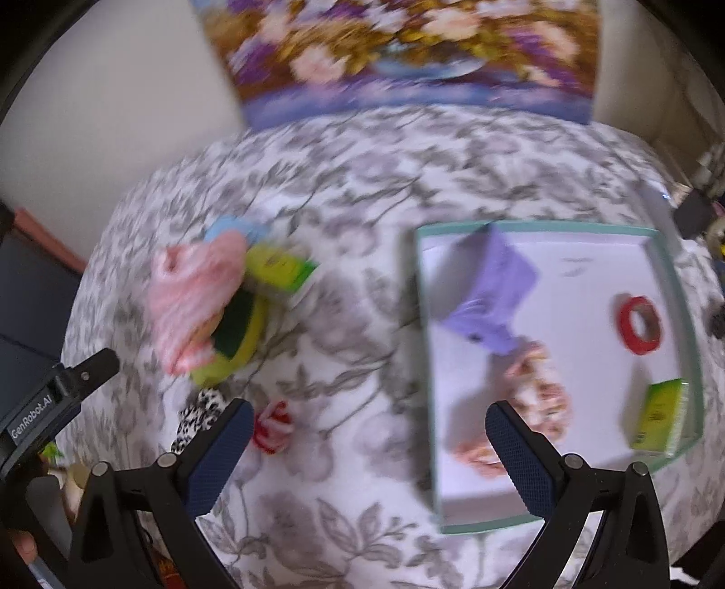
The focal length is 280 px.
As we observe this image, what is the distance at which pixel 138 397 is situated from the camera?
9.89 inches

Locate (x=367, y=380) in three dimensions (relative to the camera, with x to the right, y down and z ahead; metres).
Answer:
(0.000, 0.048, 0.213)

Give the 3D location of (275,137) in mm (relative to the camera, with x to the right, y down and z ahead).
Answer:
(-149, -296, 364)

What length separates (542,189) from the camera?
0.240 m

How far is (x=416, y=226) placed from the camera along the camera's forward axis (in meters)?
0.251

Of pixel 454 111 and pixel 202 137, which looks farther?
pixel 202 137

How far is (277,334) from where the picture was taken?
0.241 metres

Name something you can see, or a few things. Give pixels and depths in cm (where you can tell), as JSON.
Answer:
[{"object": "green pack", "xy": [659, 417]}, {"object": "red scrunchie", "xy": [272, 426], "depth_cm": 19.4}, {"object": "teal-rimmed tray", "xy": [589, 362], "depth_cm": 17.6}, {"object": "green packet", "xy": [281, 272], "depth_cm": 21.8}, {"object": "peach floral scrunchie", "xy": [539, 399], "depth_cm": 15.3}, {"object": "leopard-print scrunchie", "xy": [200, 412], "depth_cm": 19.0}]

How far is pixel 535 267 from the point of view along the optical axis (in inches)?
8.35

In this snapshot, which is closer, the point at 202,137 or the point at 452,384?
the point at 452,384

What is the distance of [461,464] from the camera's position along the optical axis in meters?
0.176

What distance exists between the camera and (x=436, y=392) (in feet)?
0.646

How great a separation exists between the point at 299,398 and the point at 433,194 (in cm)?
23.4

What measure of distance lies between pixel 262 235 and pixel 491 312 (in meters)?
0.225

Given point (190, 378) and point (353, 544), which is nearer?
point (353, 544)

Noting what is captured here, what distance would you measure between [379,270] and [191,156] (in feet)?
1.698

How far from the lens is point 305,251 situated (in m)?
0.265

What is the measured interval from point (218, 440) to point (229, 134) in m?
0.579
